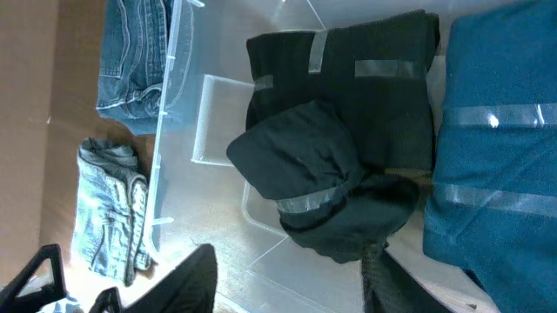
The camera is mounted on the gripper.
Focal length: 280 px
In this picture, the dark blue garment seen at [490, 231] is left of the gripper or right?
Right
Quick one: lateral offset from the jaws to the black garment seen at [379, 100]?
0.085 meters right
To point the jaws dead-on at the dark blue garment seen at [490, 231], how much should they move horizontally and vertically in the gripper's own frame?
0.145 meters right and 0.055 meters down
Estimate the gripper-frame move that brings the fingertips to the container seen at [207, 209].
0.078 meters left, 0.114 meters down and 0.189 meters forward
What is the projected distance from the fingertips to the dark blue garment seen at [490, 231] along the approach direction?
Roughly 0.081 meters
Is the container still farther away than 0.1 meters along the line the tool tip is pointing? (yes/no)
Yes
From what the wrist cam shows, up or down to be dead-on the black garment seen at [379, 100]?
Up
